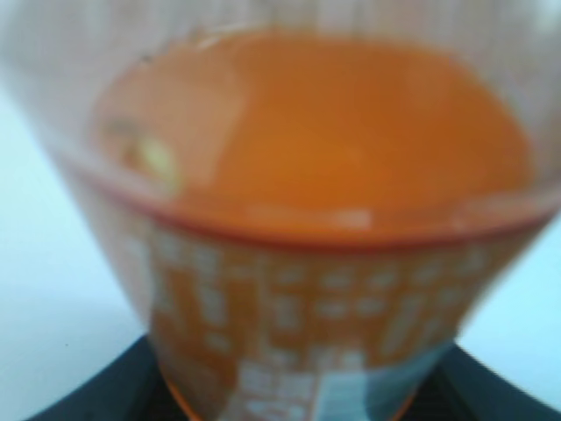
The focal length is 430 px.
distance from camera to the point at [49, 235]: 21.3cm.
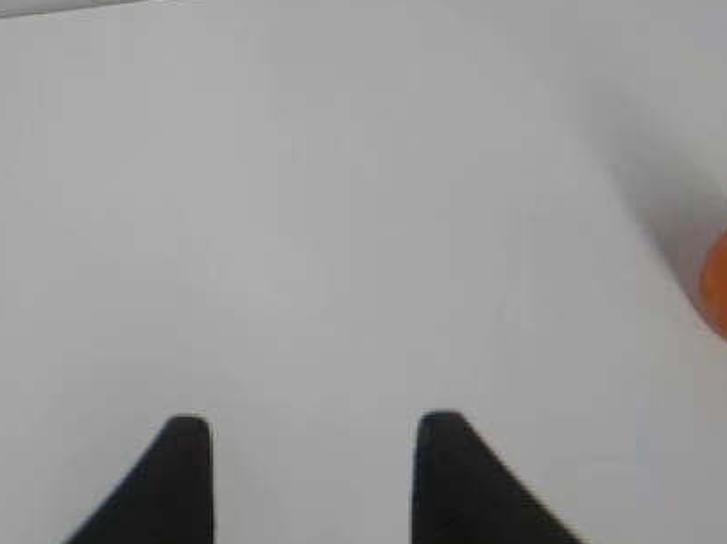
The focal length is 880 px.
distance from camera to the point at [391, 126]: 58.1cm.
